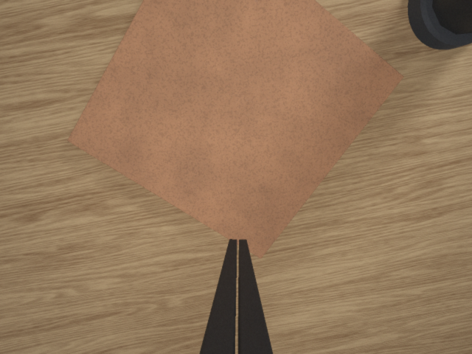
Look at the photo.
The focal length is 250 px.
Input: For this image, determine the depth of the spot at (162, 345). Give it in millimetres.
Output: 338
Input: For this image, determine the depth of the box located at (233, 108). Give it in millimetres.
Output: 246
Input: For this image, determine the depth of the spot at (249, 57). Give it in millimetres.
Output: 235
